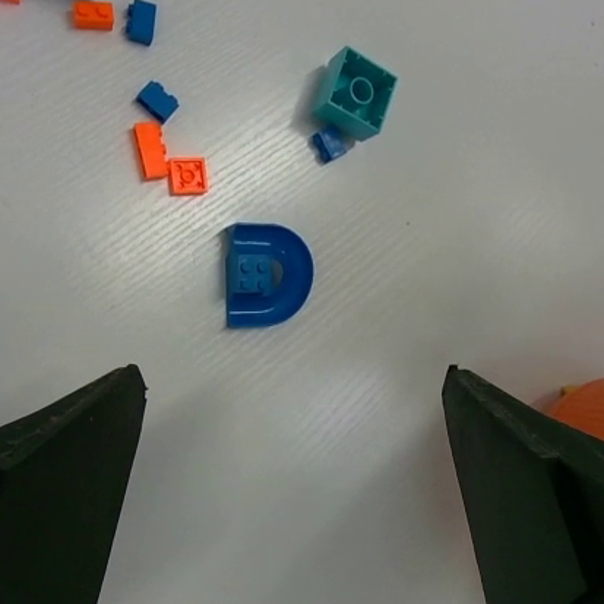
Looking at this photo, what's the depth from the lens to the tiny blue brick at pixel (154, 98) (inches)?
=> 9.9 inches.
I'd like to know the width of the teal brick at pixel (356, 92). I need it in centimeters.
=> 3.5 centimeters.
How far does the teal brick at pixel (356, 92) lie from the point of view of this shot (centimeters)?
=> 28.7 centimeters.
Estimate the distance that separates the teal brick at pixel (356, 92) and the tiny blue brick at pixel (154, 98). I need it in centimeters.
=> 9.9 centimeters.
